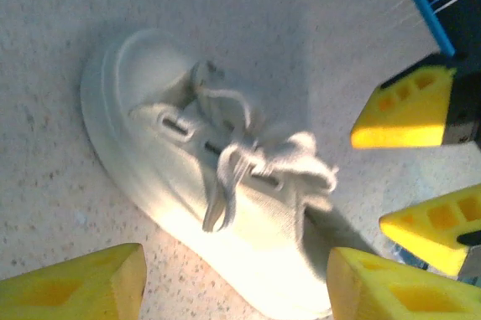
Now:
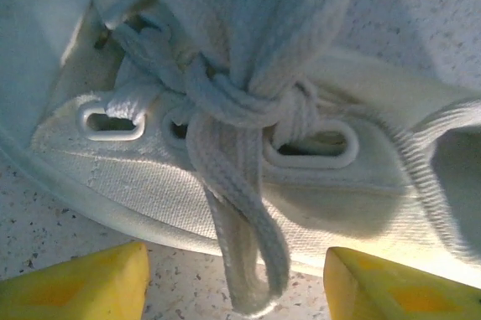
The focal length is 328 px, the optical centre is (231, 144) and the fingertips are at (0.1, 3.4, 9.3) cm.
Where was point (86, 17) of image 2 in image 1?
[187, 74]
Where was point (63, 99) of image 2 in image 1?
[158, 101]
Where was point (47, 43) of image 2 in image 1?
[164, 74]
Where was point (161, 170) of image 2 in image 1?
[187, 161]
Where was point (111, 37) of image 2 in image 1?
[194, 89]
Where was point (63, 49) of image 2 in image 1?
[169, 81]
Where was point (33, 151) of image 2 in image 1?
[127, 115]
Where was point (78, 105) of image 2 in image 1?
[165, 107]
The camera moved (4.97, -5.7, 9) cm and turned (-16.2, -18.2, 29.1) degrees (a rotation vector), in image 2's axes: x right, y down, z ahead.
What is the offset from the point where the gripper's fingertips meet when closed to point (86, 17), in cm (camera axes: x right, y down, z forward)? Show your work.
Match in image 1: (187, 74)
Lens distortion: small
With the camera's turn undone = (187, 74) rotated by (16.2, 18.2, -29.1) degrees = (233, -20)
Parallax in x = 233 - 86 = 147 px
Pixels from centre = 233 - 231 = 2 px
Depth = (focal length * move right - pixels from centre * move ahead) / parallax = (328 * 4.97 - 2 * 9) / 147 = (1630.16 - 18) / 147 = 1612.16 / 147 = 11.0 cm
Right of the camera = (x - centre x) * depth / focal length = (86 - 231) * 11.0 / 328 = -4.9 cm
Down from the camera = (y - centre y) * depth / focal length = (17 - 144) * 11.0 / 328 = -4.3 cm
Offset = (right, down, depth) - fingertips = (-4.9, -4.3, 11.0) - (0.1, 3.4, 9.3) = (-5.0, -7.7, 1.7) cm
Would closing now pinch that exact spot? no
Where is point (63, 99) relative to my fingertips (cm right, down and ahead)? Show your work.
Match in image 1: (158, 101)
Lens distortion: small
With the camera's turn undone = (158, 101) rotated by (16.2, 18.2, -29.1) degrees = (222, 24)
Parallax in x = 222 - 63 = 159 px
Pixels from centre = 222 - 231 = -9 px
Depth = (focal length * move right - pixels from centre * move ahead) / parallax = (328 * 4.97 - (-9) * 9) / 159 = (1630.16 - (-81)) / 159 = 1711.16 / 159 = 10.8 cm
Right of the camera = (x - centre x) * depth / focal length = (63 - 231) * 10.8 / 328 = -5.5 cm
Down from the camera = (y - centre y) * depth / focal length = (99 - 144) * 10.8 / 328 = -1.5 cm
Offset = (right, down, depth) - fingertips = (-5.5, -1.5, 10.8) - (0.1, 3.4, 9.3) = (-5.6, -4.9, 1.5) cm
Would closing now pinch that exact spot? no
